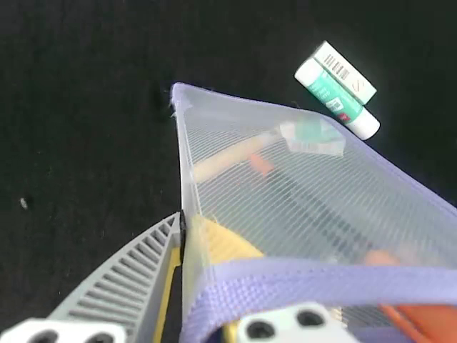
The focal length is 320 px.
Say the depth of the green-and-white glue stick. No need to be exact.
0.28 m
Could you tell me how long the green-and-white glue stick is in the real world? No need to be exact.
0.09 m
